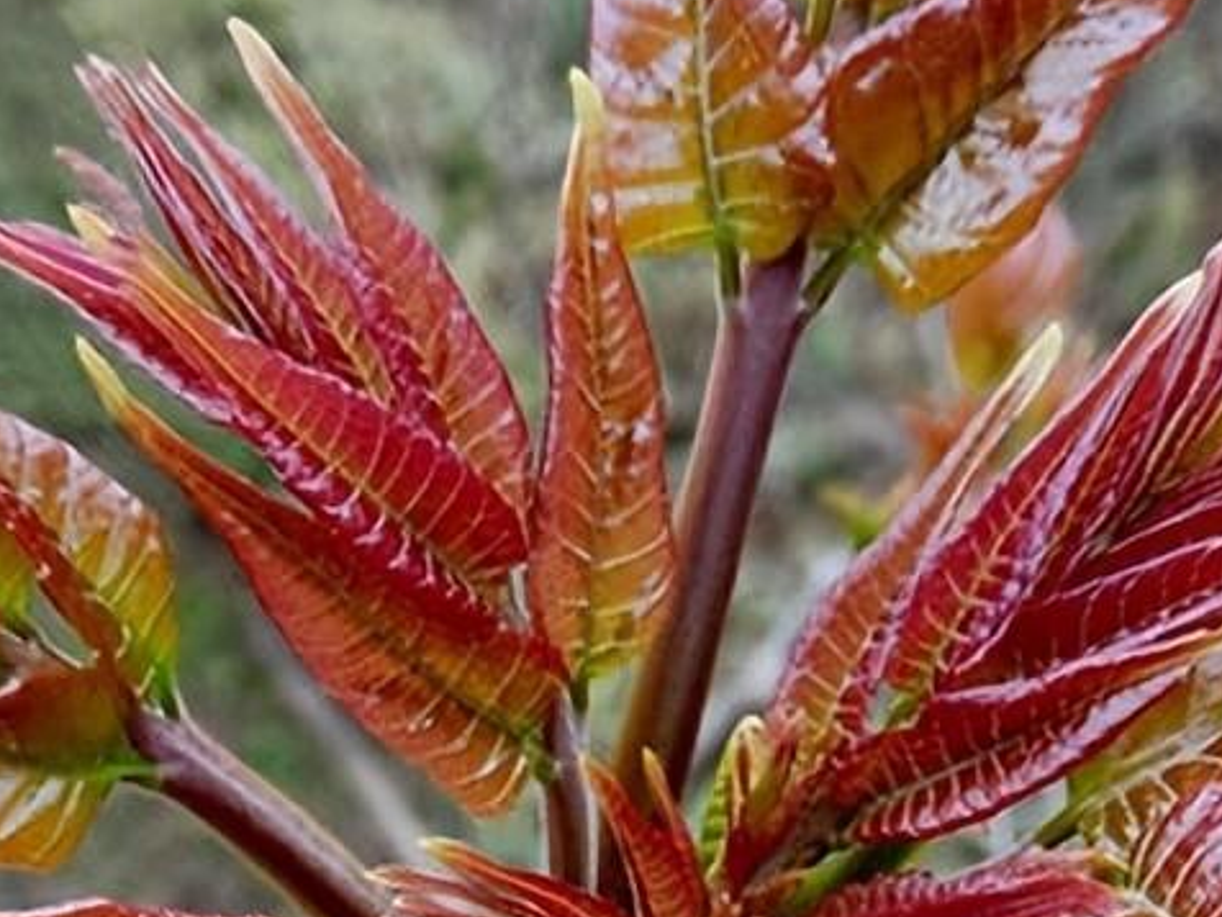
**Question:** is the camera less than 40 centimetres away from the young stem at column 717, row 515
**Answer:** yes

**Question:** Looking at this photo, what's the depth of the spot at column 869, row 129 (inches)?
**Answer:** approx. 7.9 inches

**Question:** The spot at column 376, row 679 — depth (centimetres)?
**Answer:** approx. 19.5 centimetres

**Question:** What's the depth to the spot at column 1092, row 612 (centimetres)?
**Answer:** approx. 19.1 centimetres

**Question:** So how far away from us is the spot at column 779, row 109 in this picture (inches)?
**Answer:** approx. 7.9 inches

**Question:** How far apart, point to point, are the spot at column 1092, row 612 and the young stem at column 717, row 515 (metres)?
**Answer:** approx. 0.037 metres

